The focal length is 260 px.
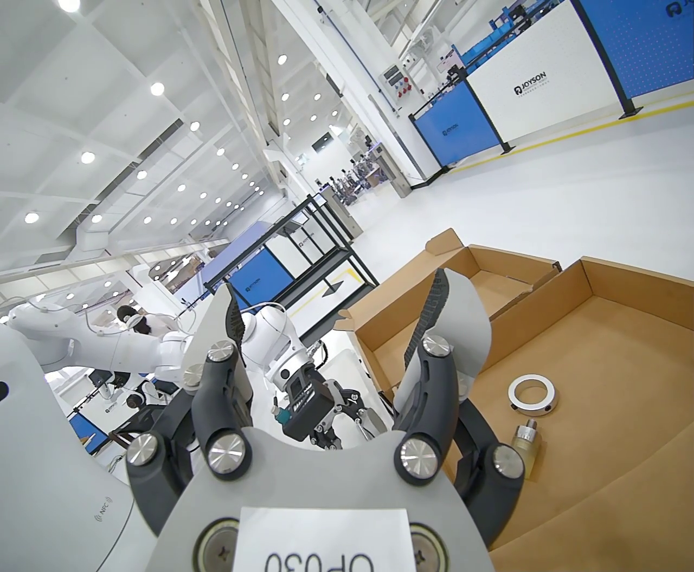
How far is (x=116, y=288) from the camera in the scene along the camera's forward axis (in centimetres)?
539.7

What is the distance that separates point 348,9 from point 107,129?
3.55 m

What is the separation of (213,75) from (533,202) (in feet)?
15.61

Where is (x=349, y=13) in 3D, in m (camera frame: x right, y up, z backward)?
(0.045, 2.756, -2.417)

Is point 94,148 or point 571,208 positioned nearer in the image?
point 571,208

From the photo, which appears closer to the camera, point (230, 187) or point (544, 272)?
point (544, 272)

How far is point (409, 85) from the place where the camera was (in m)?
2.88

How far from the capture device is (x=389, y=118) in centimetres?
302.3

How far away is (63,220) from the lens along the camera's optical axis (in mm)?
3933

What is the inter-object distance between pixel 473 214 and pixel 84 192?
18.694 ft

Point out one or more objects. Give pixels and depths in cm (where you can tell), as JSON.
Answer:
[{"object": "small threaded fitting", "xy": [526, 441], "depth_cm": 26.8}, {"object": "metal ring", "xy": [532, 393]}]

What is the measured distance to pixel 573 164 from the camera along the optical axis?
6.798ft

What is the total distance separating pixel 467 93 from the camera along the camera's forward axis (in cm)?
287.9

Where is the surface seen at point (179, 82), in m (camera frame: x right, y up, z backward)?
(-2.422, 2.970, -3.540)

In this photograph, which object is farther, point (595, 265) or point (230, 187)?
point (230, 187)

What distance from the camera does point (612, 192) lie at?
1.50 metres

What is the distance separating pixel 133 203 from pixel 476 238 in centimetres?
599.8

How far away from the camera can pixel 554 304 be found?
0.36 meters
